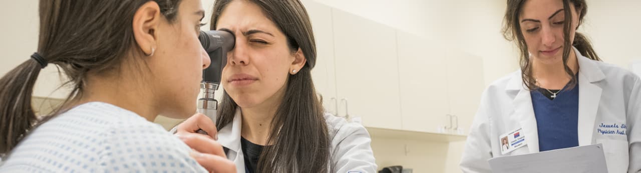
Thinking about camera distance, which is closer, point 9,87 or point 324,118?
point 9,87

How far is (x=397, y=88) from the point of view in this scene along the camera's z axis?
378 centimetres

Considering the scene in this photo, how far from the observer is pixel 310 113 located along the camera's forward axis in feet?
5.05

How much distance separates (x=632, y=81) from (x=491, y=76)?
134 inches

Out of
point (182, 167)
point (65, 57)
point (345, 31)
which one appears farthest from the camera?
point (345, 31)

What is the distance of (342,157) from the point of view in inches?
56.5

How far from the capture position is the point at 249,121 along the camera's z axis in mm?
1604

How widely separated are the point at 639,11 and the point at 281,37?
4541mm

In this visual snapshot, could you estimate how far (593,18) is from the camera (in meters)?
5.24

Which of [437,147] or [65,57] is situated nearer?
[65,57]

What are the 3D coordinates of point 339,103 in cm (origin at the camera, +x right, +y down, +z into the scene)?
(11, 10, 324)

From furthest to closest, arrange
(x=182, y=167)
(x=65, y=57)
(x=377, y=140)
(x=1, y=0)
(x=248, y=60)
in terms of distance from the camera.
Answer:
1. (x=377, y=140)
2. (x=1, y=0)
3. (x=248, y=60)
4. (x=65, y=57)
5. (x=182, y=167)

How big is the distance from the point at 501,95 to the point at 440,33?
268cm

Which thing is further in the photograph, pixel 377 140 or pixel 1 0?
pixel 377 140

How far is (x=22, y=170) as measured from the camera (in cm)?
64

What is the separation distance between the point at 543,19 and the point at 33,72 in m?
1.63

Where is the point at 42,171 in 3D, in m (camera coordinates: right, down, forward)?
(-0.30, 0.09, 0.62)

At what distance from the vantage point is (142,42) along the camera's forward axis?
80cm

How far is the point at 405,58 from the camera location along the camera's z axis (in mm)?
3910

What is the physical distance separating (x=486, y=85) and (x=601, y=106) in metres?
3.16

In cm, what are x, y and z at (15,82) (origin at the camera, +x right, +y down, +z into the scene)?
(-41, -1, 77)

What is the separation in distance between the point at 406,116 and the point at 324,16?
3.32ft

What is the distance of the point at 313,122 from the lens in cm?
153
